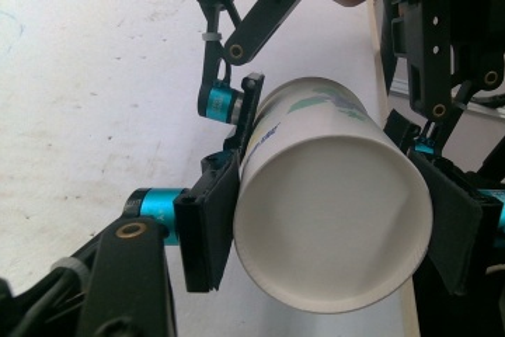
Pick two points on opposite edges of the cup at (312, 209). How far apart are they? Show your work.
Real size: about 4.9 cm
Edges: (245, 266), (391, 143)
Apparent size = sqrt((391 - 245)^2 + (266 - 143)^2) = 191 px
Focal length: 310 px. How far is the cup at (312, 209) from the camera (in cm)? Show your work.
Depth = focal length * real size / apparent size = 310 * 4.9 / 191 = 8.0 cm
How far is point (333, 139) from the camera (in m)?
0.073
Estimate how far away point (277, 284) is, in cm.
8.3
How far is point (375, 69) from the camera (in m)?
0.293
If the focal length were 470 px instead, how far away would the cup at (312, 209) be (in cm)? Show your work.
Depth = focal length * real size / apparent size = 470 * 4.9 / 191 = 12.1 cm
